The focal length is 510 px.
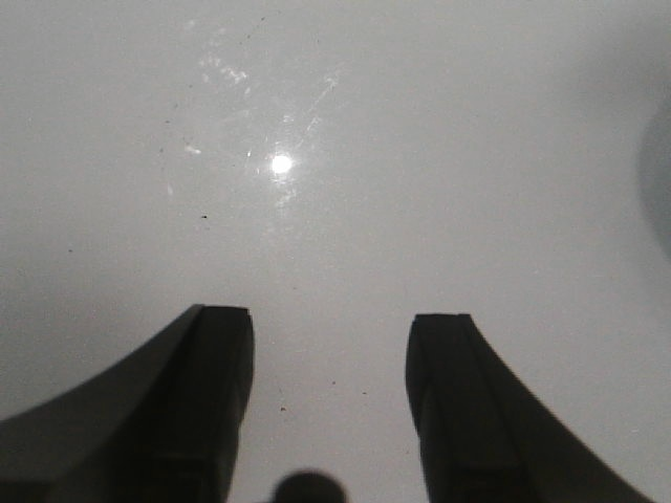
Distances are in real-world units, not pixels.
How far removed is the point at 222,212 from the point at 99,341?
0.092 m

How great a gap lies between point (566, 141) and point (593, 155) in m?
0.017

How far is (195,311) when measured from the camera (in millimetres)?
108

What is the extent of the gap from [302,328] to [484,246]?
110 mm

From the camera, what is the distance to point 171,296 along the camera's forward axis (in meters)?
0.274

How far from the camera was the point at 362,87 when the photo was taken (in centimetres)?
32.8

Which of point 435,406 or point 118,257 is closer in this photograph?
point 435,406

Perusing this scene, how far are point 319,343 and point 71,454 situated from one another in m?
0.204

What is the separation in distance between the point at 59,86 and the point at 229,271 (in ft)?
0.560

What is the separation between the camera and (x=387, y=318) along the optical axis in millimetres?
269

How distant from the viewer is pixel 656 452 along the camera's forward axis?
0.244 meters

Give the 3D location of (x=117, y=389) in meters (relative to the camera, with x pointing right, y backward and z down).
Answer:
(-0.034, -0.080, 0.025)

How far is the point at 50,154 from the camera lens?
12.15 inches

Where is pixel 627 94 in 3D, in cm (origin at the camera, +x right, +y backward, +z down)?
(18.3, -32.6, -8.4)

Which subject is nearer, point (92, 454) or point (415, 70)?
point (92, 454)

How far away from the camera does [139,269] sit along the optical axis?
0.918 feet

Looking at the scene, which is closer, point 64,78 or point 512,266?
point 512,266

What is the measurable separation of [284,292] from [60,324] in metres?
0.116

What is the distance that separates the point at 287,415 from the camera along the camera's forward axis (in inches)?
9.87

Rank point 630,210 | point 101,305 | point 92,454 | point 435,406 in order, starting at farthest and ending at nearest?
point 630,210 > point 101,305 > point 435,406 > point 92,454

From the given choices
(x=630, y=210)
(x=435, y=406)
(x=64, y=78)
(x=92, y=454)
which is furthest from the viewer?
(x=64, y=78)

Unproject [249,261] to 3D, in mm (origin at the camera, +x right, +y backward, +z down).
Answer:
(-48, -282, 18)

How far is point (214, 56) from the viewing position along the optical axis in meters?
0.338
